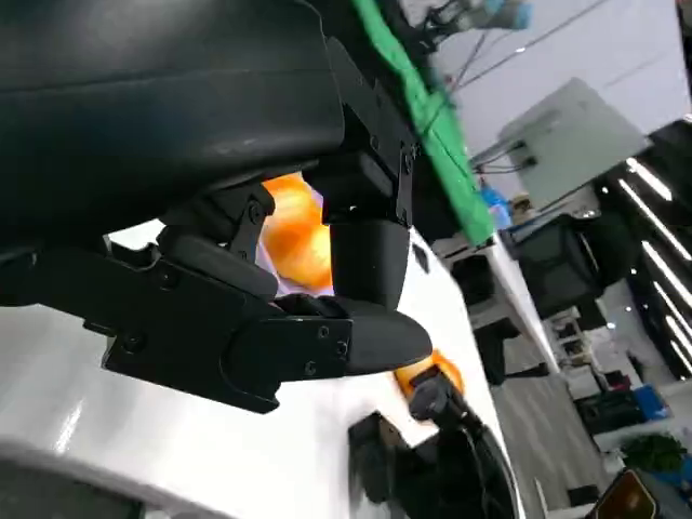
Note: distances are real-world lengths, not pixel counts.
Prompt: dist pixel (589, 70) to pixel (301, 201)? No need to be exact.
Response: 226 cm

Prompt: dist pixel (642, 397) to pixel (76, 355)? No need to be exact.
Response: 614 cm

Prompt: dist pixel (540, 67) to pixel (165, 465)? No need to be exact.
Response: 235 cm

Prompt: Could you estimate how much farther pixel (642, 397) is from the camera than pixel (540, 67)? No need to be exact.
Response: 290 cm

